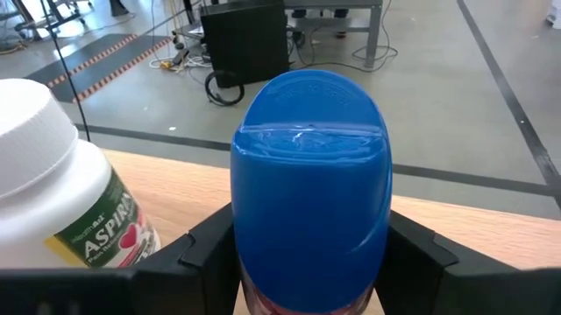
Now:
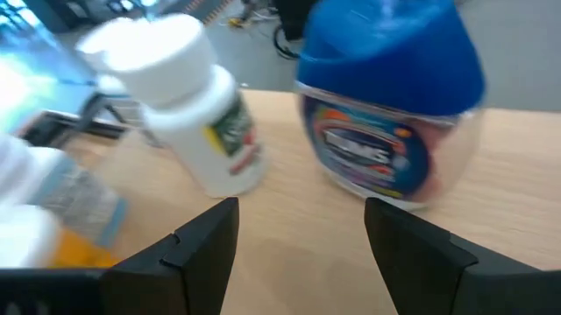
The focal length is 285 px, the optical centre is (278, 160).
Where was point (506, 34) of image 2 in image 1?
[406, 101]
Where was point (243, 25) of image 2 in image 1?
[175, 69]
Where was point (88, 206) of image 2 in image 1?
out of view
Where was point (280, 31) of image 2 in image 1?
[212, 79]
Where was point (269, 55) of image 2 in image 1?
[199, 101]
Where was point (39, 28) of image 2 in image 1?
out of view
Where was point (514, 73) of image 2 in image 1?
[414, 133]
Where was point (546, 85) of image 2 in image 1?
[438, 145]
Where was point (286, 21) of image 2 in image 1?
[218, 70]
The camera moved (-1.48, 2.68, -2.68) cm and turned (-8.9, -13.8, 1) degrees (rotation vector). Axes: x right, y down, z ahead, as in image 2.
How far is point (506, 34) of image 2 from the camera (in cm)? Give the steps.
In image 1: (406, 101)
Lens distortion: small
Corrected for the turn = (406, 101) rotated by (8.9, 13.8, -1) degrees = (509, 35)
Shift in x = 509 - 506 = 3 px, too small to triangulate
Estimated depth ≈ 168.6 cm
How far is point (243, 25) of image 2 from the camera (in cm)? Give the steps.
In image 1: (175, 69)
Lens distortion: small
Corrected for the turn = (175, 69) rotated by (8.9, 13.8, -1) degrees = (242, 25)
Shift in x = 242 - 243 = -1 px, too small to triangulate
Estimated depth ≈ 276.5 cm
